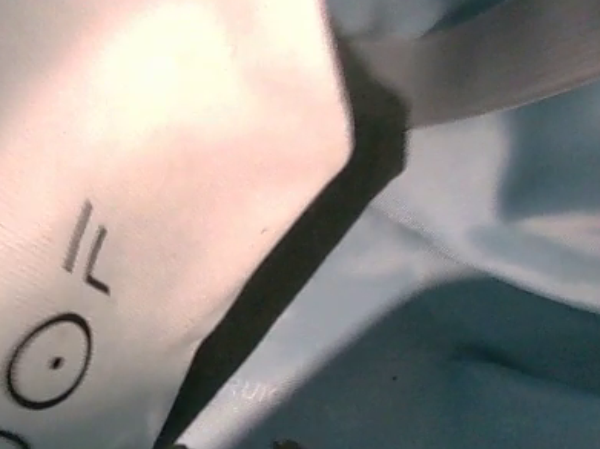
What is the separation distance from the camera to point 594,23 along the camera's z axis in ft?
0.41

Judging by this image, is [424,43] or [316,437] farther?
[316,437]

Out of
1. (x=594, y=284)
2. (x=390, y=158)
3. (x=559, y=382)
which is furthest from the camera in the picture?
(x=559, y=382)

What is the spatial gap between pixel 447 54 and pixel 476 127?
19mm

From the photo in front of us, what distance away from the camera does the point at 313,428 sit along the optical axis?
0.19 meters

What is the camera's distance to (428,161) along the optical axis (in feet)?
0.52

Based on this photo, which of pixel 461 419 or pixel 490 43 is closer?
pixel 490 43

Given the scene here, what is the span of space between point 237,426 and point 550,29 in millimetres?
135

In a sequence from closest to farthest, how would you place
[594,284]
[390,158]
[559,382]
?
[390,158] → [594,284] → [559,382]

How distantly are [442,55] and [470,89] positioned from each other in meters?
0.01

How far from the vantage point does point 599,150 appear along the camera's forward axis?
0.14 metres

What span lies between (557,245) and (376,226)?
48 mm

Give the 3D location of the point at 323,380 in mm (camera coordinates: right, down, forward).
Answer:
(7, 51, 194)

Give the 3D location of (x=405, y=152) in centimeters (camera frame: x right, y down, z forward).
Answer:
(2.4, -1.6, 14.2)

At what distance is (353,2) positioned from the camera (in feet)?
0.51

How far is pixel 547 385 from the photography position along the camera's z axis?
0.601 ft

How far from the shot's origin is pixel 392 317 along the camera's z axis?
0.20 metres

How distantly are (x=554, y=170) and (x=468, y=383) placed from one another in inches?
3.00

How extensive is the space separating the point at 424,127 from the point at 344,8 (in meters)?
0.04

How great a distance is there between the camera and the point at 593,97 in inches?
5.29

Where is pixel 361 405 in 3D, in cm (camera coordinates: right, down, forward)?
(2.0, 6.0, 19.7)

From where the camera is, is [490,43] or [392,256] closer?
[490,43]

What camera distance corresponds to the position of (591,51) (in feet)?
0.41
